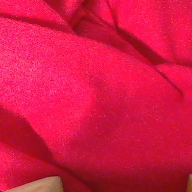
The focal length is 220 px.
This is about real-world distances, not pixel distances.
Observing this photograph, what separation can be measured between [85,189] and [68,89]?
0.143 feet

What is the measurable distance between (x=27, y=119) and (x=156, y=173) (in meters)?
0.06

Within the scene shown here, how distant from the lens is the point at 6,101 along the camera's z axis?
101 mm

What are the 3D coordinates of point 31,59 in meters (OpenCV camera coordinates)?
(-0.027, -0.015, 0.097)

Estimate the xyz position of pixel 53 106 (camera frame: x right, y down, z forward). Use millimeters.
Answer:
(-18, 5, 100)

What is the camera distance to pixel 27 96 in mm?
100

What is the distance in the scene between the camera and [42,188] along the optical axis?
8.0cm

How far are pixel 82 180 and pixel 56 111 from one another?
1.25 inches

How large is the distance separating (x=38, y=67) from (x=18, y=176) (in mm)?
45

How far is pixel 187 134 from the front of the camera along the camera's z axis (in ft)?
0.33

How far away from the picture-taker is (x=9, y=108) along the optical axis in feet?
0.33

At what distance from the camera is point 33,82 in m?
0.10

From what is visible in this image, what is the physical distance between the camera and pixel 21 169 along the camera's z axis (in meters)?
0.09

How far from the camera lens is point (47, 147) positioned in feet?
0.32

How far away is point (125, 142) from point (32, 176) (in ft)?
0.13

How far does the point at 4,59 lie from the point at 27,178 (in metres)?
0.05

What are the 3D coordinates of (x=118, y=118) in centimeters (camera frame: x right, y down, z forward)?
(1.0, 1.0, 10.1)

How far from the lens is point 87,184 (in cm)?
9.7
